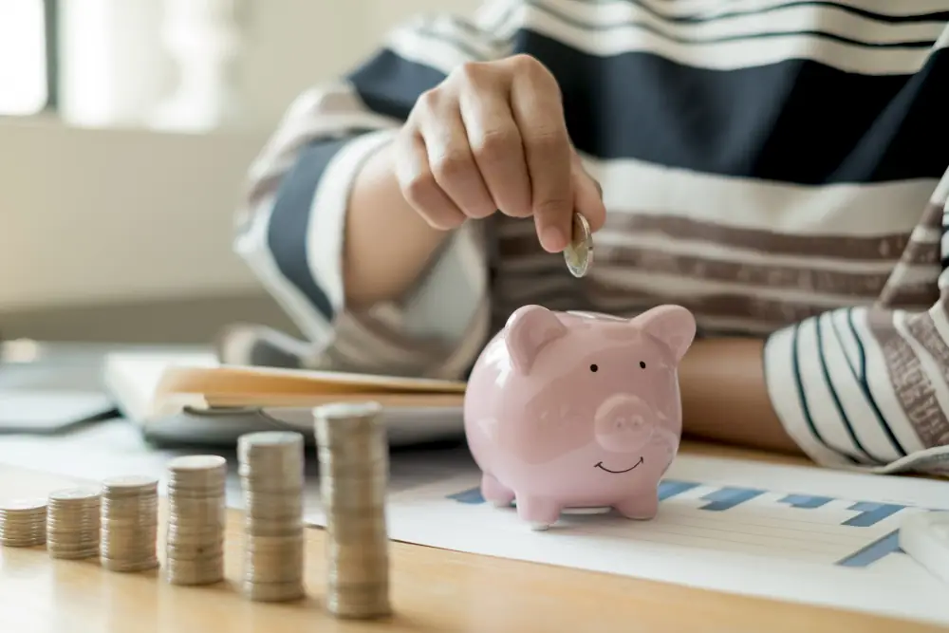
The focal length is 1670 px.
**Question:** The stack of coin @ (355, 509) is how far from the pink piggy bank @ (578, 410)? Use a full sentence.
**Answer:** Taking depth into account, the pink piggy bank @ (578, 410) and the stack of coin @ (355, 509) are 0.126 meters apart.

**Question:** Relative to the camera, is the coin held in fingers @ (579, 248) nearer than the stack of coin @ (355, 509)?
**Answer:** nope

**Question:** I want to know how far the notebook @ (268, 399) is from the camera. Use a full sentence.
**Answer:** The z-distance from the camera to the notebook @ (268, 399) is 0.710 meters.

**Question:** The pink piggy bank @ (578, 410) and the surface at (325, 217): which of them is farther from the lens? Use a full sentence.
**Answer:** Given the pink piggy bank @ (578, 410) and the surface at (325, 217), the farther one from the lens is the surface at (325, 217).

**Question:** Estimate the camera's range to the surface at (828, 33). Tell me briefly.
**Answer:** The surface at (828, 33) is at a depth of 0.873 meters.

